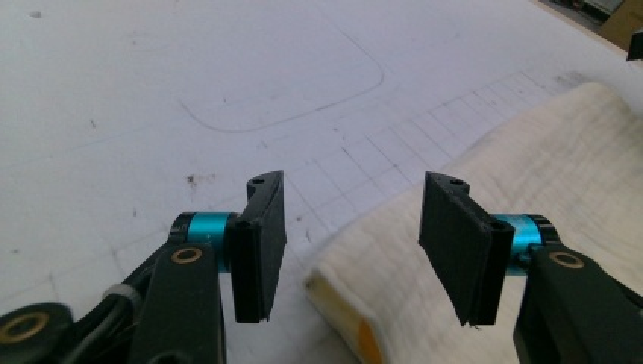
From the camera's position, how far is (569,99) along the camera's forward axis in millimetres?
244

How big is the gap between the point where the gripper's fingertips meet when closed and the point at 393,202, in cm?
5.1

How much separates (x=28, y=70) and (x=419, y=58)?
10.09 inches

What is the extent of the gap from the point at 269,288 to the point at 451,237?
0.049 meters

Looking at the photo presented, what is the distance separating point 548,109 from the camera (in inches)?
9.17

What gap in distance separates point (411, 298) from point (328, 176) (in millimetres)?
73

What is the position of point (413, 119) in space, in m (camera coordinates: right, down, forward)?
(0.061, -0.042, 0.218)

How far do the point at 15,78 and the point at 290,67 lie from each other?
0.482 feet

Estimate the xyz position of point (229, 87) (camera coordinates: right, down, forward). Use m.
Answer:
(-0.055, -0.057, 0.197)

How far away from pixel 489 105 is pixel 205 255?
0.813ft

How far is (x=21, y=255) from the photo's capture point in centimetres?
11.8

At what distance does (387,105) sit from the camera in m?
0.221

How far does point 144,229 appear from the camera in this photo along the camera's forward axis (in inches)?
5.27

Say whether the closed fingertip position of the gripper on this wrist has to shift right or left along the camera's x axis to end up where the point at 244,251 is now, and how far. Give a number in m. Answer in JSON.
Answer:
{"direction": "left", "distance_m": 0.027}

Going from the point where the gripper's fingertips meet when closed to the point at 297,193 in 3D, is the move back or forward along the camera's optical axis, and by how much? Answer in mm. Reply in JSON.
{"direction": "forward", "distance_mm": 48}

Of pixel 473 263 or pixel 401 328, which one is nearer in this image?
pixel 473 263

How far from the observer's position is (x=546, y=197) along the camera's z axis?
0.636ft

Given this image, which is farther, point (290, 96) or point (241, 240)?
point (290, 96)

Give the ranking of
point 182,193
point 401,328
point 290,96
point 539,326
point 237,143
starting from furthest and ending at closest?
point 290,96, point 237,143, point 182,193, point 401,328, point 539,326

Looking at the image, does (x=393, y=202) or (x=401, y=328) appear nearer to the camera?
(x=401, y=328)

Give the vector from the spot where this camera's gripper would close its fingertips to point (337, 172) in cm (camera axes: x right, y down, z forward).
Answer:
(-0.1, -1.3, 6.2)

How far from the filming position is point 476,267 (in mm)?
74

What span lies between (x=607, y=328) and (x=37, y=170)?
189 mm

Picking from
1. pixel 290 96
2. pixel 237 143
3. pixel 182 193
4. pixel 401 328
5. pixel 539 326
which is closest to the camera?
pixel 539 326

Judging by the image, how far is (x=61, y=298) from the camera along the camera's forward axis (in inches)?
4.45

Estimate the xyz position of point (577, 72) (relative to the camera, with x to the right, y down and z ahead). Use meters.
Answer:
(0.254, -0.110, 0.325)

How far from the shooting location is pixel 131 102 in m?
0.173
